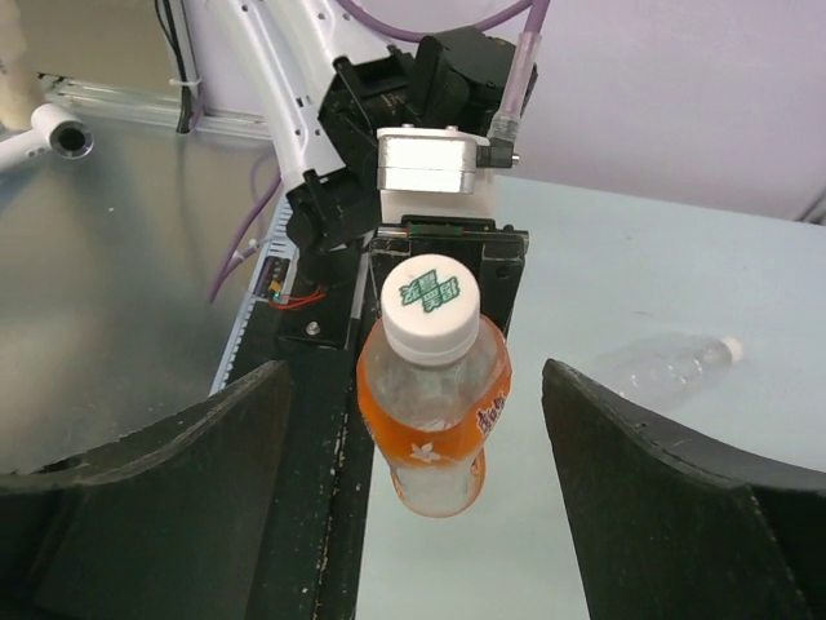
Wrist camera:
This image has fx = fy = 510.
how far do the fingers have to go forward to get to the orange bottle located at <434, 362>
0.6 centimetres.
